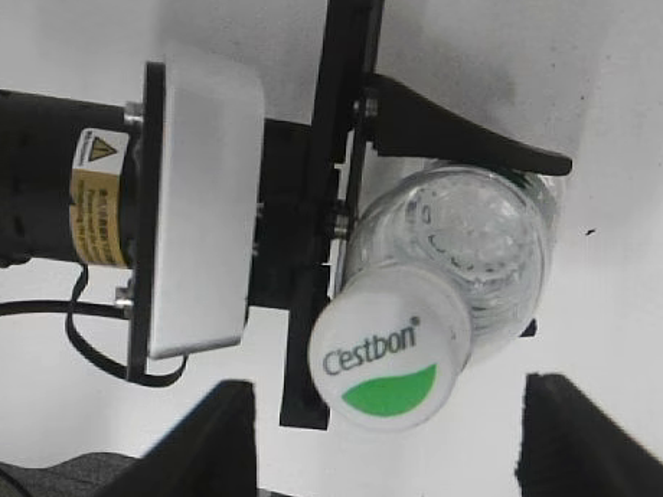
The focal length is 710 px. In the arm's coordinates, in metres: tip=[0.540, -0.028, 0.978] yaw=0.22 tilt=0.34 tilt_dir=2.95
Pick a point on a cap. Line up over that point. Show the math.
Cap: pixel (382, 359)
Spot straight below the gripper: (422, 377)
Offset right in the image ≈ -0.009 m
Offset up in the image ≈ 0.003 m
Image right, in the arm's axes = (cos(yaw), sin(yaw)) = (cos(0.22), sin(0.22)) = (0.976, 0.218)
Image up, in the arm's axes = (-sin(yaw), cos(yaw)) = (-0.218, 0.976)
Move = offset right × image right + offset up × image up = -0.009 × (0.976, 0.218) + 0.003 × (-0.218, 0.976) = (-0.009, 0.001) m
Target = tip + move = (0.540, -0.028) + (-0.009, 0.001) = (0.531, -0.027) m
Distance to move = √((-0.009)² + 0.001²) = 0.009 m
Lined up before the move (within 0.02 m)? 0.009 < 0.02, so yes
